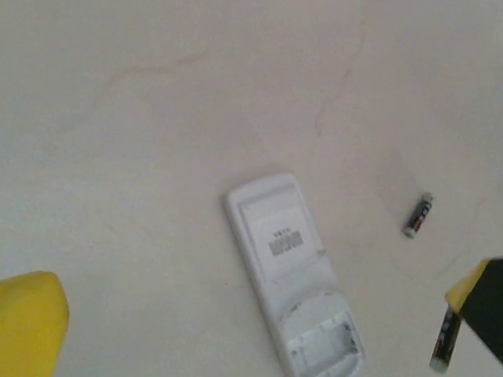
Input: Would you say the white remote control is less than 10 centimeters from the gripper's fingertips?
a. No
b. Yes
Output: a.
